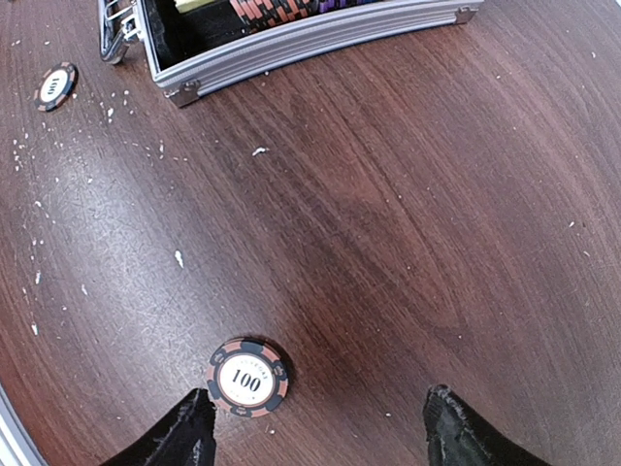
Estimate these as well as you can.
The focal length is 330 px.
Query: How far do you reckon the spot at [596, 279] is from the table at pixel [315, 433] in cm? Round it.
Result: I'd say 20 cm.
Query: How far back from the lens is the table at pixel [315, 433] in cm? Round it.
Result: It's about 15 cm away.
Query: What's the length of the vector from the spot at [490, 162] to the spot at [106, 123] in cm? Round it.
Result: 23 cm
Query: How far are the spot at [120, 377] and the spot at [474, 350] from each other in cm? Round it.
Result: I'd say 19 cm.
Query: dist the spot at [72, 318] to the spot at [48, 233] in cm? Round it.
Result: It comes to 5 cm.
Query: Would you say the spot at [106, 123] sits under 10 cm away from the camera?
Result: no
